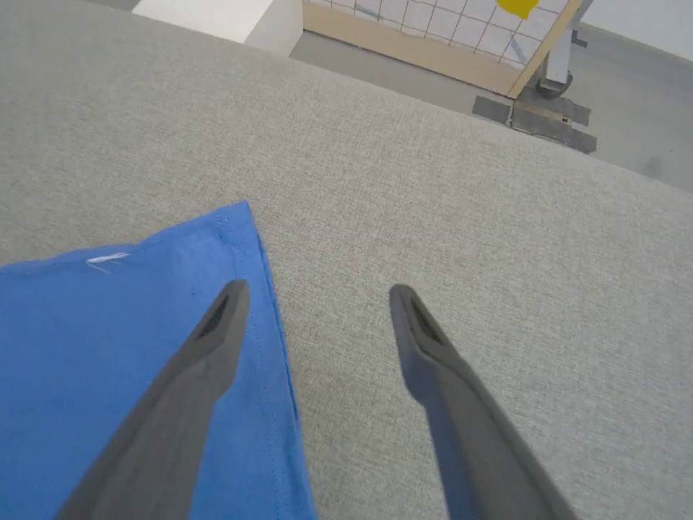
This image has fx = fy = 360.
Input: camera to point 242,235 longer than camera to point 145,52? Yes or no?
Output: No
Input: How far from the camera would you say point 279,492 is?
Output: About 6.7 inches
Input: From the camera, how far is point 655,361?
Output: About 8.8 inches
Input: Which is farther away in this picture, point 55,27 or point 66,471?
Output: Point 55,27
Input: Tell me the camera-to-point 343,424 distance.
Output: About 7.3 inches
